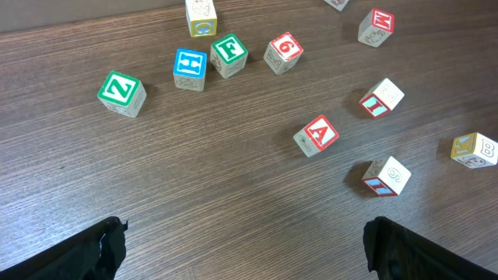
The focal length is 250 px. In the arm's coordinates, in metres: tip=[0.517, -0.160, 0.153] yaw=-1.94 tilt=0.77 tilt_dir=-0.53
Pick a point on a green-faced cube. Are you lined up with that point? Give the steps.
Green-faced cube: at (229, 51)
Where the gripper would land, going straight down: (222, 222)
Offset right in the image ≈ -0.001 m
Offset up in the image ≈ 0.172 m
Image right, in the arm's axes = (cos(yaw), sin(yaw)) = (cos(-1.94), sin(-1.94)) = (-0.361, -0.933)
Image up, in the arm's axes = (-sin(yaw), cos(yaw)) = (0.933, -0.361)
Move = offset right × image right + offset up × image up = -0.001 × (-0.361, -0.933) + 0.172 × (0.933, -0.361) = (0.161, -0.061) m
New position = tip + move = (0.517, -0.160) + (0.161, -0.061) = (0.678, -0.221) m
Distance to move = √(0.161² + (-0.061)²) = 0.172 m
Lined up (within 0.02 m)? 0.172 ≥ 0.02, so no
